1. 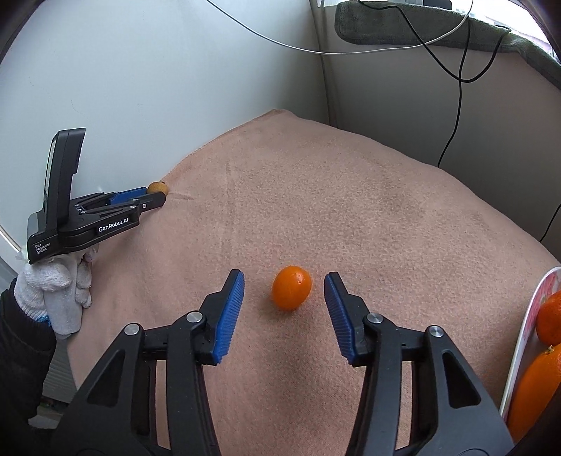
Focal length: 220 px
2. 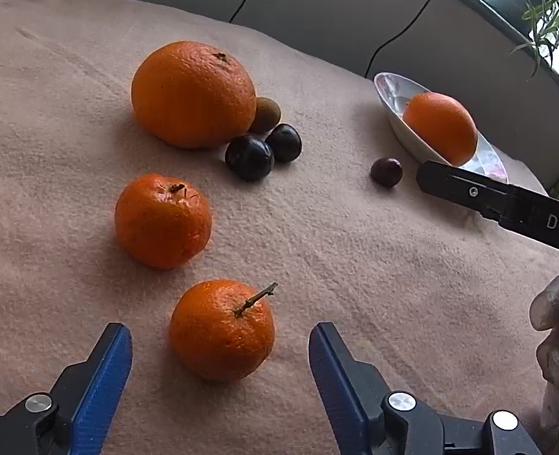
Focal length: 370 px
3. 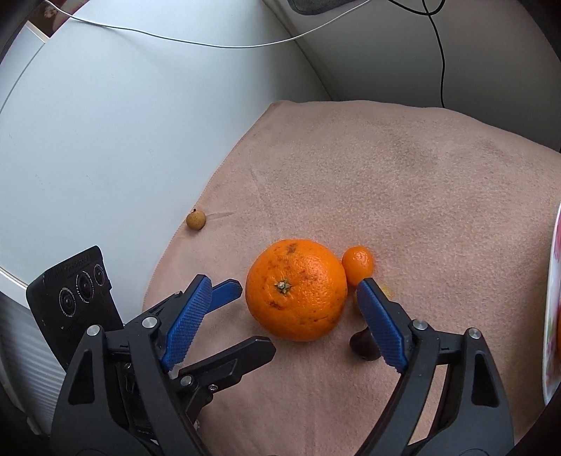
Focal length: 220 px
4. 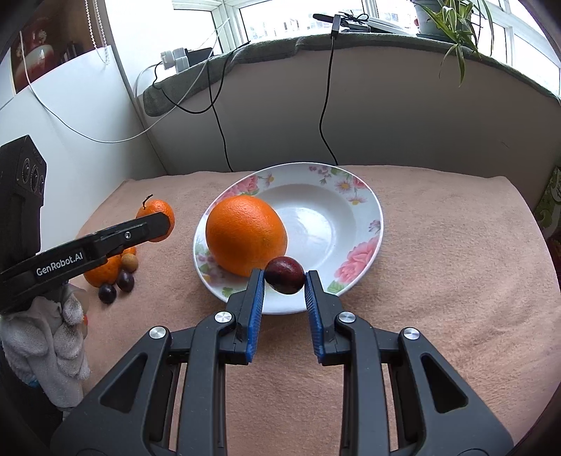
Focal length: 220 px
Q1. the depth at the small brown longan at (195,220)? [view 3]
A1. 0.289 meters.

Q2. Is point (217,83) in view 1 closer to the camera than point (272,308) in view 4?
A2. No.

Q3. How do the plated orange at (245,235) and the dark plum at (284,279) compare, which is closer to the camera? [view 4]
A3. The dark plum.

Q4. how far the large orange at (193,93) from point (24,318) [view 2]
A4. 0.136 meters.

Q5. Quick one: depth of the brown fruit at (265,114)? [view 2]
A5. 0.246 meters.

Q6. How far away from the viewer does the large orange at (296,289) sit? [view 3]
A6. 0.123 meters.

